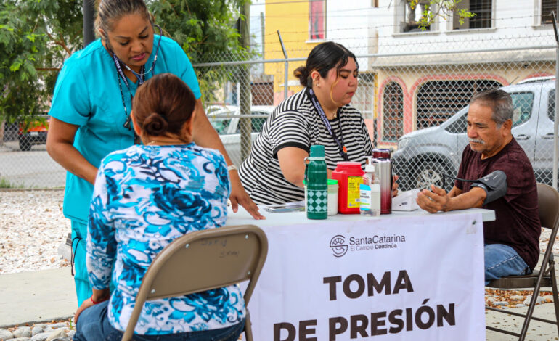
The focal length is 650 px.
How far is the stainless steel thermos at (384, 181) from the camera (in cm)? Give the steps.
Opposite edges: (380, 148), (387, 214)
Physical size parallel to the image plane ≈ 29.5 cm
Apparent size = √((387 - 380)² + (214 - 148)²) = 66 px
Depth = focal length × physical size / apparent size = 650 × 29.5 / 66 = 290.5 cm
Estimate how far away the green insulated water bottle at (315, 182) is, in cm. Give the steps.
Opposite edges: (315, 144), (316, 219)
Physical size parallel to the image plane ≈ 31.7 cm
Apparent size = √((316 - 315)² + (219 - 144)²) = 75 px
Depth = focal length × physical size / apparent size = 650 × 31.7 / 75 = 274.7 cm
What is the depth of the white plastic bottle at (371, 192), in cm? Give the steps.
Opposite edges: (370, 162), (370, 215)
Physical size parallel to the image plane ≈ 23.2 cm
Apparent size = 215 - 162 = 53 px
Depth = focal length × physical size / apparent size = 650 × 23.2 / 53 = 284.5 cm
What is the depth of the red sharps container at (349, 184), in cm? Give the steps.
Opposite edges: (347, 161), (347, 214)
Physical size parallel to the image plane ≈ 23.2 cm
Apparent size = 214 - 161 = 53 px
Depth = focal length × physical size / apparent size = 650 × 23.2 / 53 = 284.5 cm
